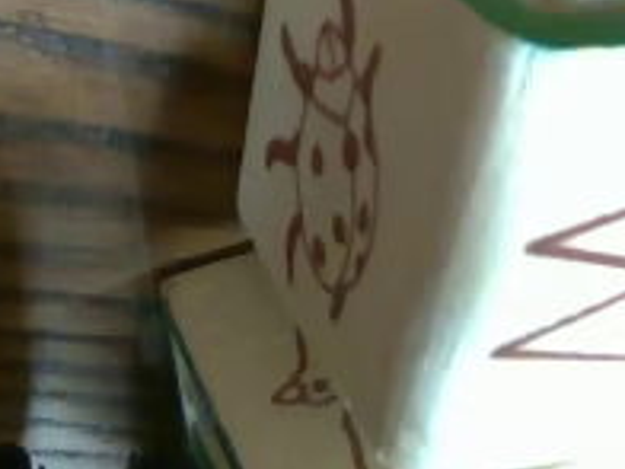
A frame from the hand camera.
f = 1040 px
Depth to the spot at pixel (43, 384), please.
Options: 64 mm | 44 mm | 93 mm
93 mm

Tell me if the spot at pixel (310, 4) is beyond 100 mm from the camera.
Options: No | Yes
No

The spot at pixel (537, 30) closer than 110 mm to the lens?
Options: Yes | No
Yes

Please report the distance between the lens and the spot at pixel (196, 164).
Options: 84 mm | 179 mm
84 mm

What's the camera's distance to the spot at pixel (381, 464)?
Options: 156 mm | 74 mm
74 mm

